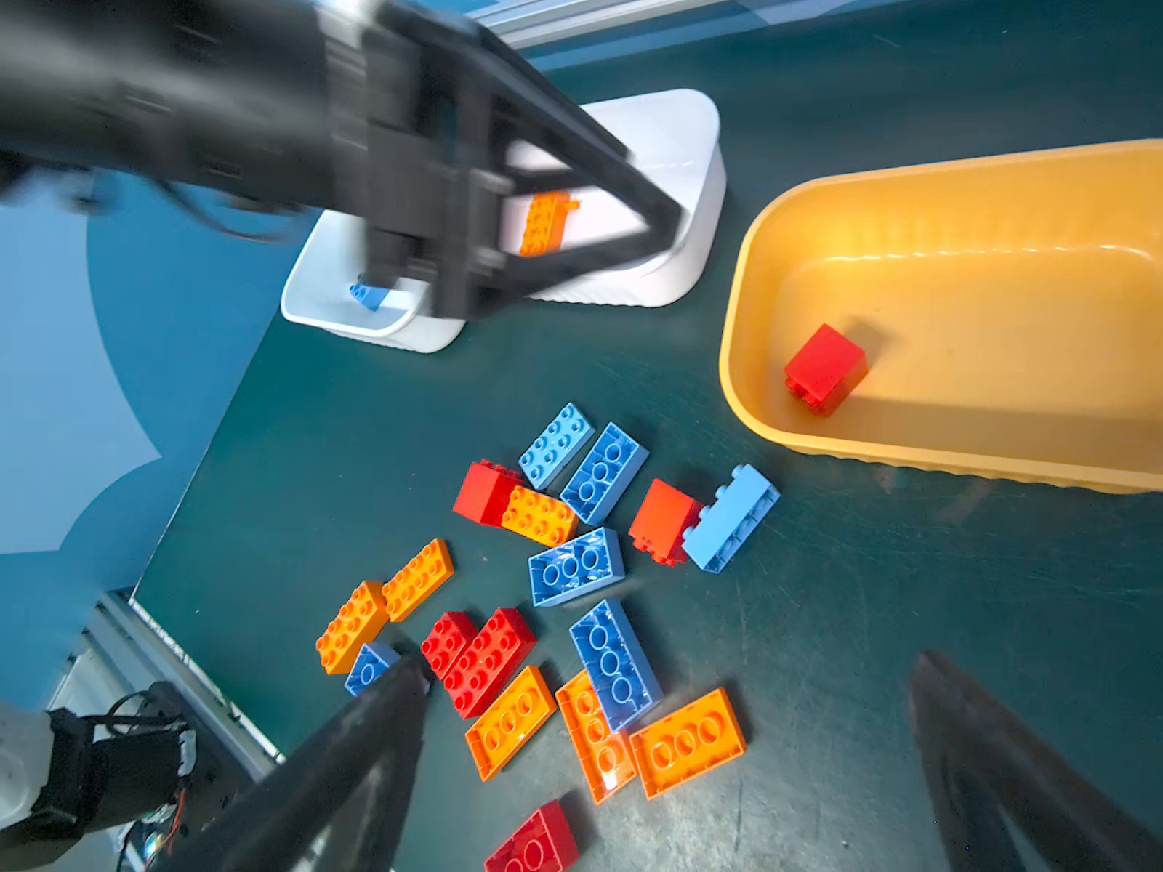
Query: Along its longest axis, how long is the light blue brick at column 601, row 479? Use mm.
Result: 67mm
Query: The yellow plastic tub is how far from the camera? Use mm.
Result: 289mm
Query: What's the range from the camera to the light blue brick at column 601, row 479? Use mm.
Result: 360mm
